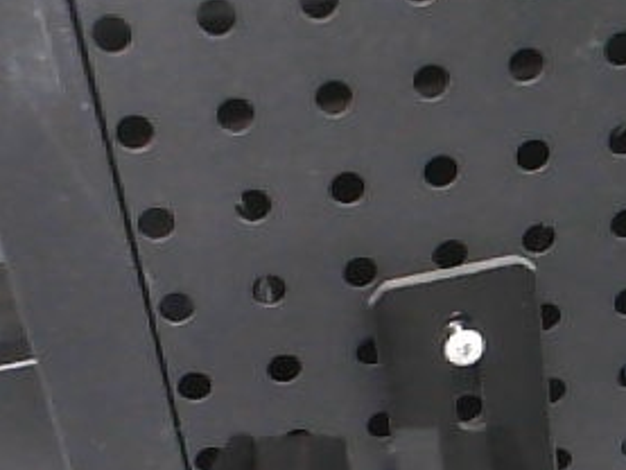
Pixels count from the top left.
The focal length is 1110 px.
**Question:** Would you say pixel (303, 68) sits under 10 cm away from the camera?
**Answer:** No.

**Question:** Depth to pixel (166, 66), please. Give it in cm. Leave out the unit.
**Answer:** 17.2

**Question:** Say the depth of pixel (129, 100). Give it in cm. Leave out the unit.
**Answer:** 17.4

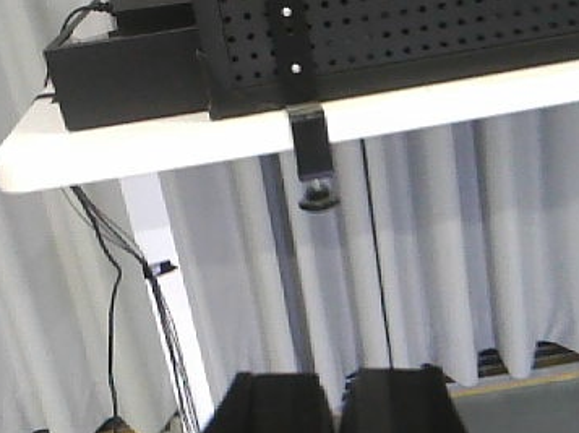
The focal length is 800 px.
**Question:** Would you say pixel (325, 351) sits under 90 cm away from the camera?
**Answer:** No.

**Question:** Depth to pixel (234, 206), please. Give it in cm. Leave out the unit.
**Answer:** 146.5

**Question:** Say the depth of pixel (307, 297). Give it in cm. Leave out the unit.
**Answer:** 148.8

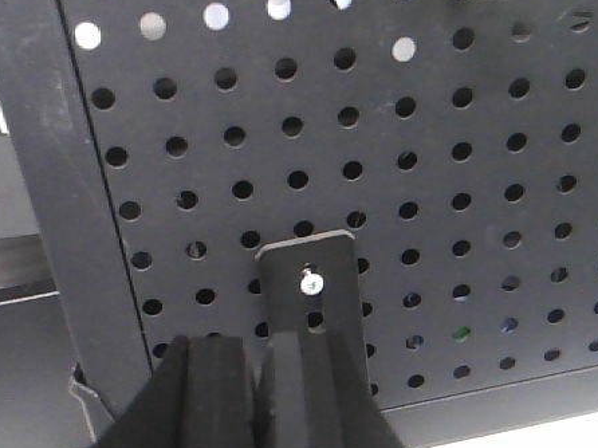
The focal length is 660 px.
**Question:** Would you say pixel (571, 209) sits under 49 cm away from the camera?
**Answer:** Yes.

**Question:** Depth to pixel (431, 429), please. Give it in cm. Leave out the unit.
**Answer:** 23.4

**Question:** Say the depth of pixel (342, 223). Give it in cm. Leave out the unit.
**Answer:** 19.3

